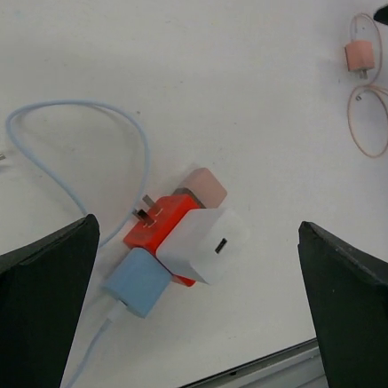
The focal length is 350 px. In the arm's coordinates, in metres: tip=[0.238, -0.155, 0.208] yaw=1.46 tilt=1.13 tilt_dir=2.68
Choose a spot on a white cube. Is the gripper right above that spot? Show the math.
White cube: at (204, 242)
Where the gripper would land: (76, 229)
Error right in the image: about 0.058 m
Error up in the image: about -0.009 m
Image right, in the arm's axes = (cos(yaw), sin(yaw)) = (cos(1.46), sin(1.46)) = (0.111, 0.994)
Image up, in the arm's axes = (-sin(yaw), cos(yaw)) = (-0.994, 0.111)
Move = error right * image right + error up * image up = 0.058 * (0.111, 0.994) + (-0.009) * (-0.994, 0.111) = (0.015, 0.057) m
Goal = tip + move = (0.238, -0.155) + (0.015, 0.057) = (0.253, -0.098) m
Length of the move = sqrt(0.015^2 + 0.057^2) = 0.059 m
Lined up (within 0.02 m)? 0.059 >= 0.02, so no
